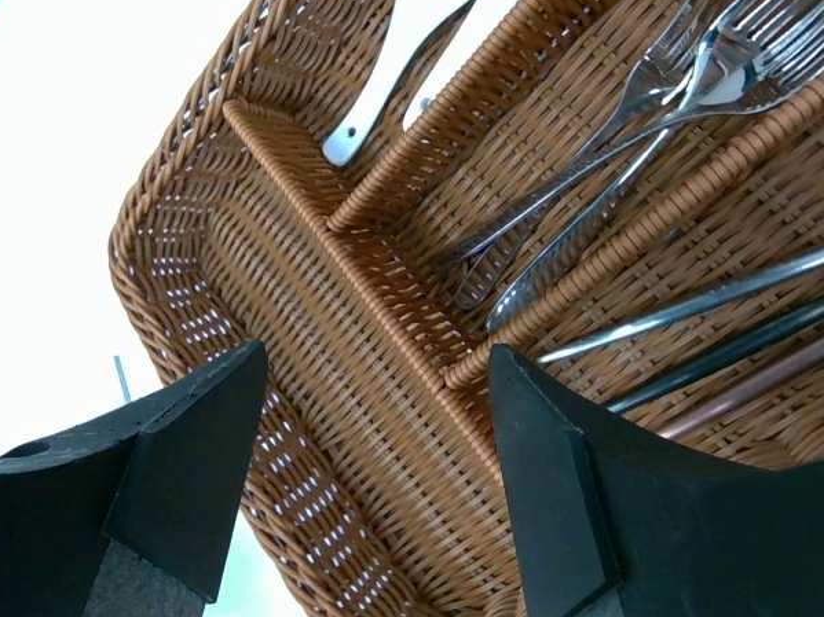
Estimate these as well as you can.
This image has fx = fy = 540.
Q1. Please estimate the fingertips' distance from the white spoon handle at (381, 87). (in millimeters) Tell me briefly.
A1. It's 168 mm.

